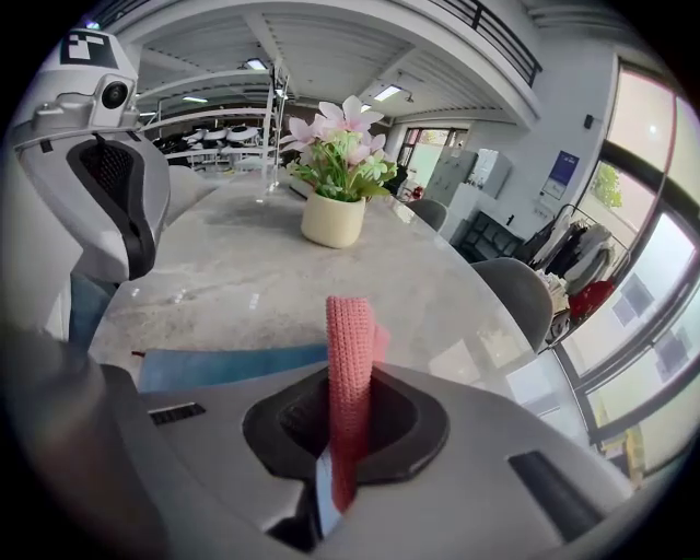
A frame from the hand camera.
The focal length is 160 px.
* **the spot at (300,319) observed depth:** 0.165 m
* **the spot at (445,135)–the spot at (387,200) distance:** 4.527 m
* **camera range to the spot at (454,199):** 2.469 m
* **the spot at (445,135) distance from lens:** 2.981 m
